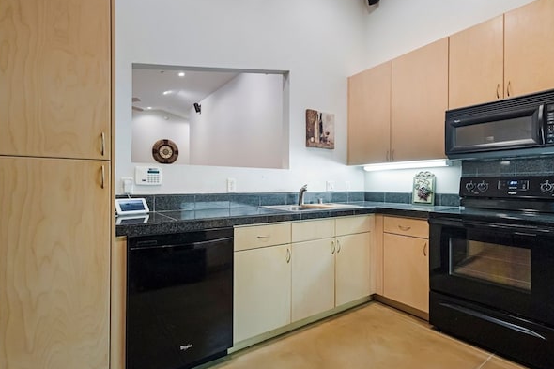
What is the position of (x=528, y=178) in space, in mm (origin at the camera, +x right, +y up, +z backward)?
(1827, 41, -2225)

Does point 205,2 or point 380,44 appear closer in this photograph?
point 205,2

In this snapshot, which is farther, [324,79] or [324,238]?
[324,79]

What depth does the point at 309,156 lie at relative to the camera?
3.12 meters

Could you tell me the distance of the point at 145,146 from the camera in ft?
27.2

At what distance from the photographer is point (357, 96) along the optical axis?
3272mm

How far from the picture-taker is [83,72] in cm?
150

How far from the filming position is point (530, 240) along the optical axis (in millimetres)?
1839

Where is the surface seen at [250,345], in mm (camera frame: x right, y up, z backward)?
(-185, -1113, -2102)

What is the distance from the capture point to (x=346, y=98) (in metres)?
3.37

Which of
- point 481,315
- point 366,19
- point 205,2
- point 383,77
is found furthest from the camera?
point 366,19

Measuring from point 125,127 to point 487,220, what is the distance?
2.58 meters

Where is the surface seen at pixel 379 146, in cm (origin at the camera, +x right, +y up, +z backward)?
(102, 37, -303)

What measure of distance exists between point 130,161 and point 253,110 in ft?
8.39

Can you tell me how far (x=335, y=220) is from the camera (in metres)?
2.49

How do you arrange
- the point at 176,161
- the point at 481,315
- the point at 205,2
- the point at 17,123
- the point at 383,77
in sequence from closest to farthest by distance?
the point at 17,123 → the point at 481,315 → the point at 205,2 → the point at 383,77 → the point at 176,161

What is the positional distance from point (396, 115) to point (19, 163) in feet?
9.16

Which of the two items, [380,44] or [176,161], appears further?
[176,161]

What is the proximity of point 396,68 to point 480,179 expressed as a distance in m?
1.24

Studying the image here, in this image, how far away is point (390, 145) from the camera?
294 centimetres

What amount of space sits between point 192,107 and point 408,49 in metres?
5.70

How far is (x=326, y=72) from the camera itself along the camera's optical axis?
3.22m

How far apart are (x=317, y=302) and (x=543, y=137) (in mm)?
1886
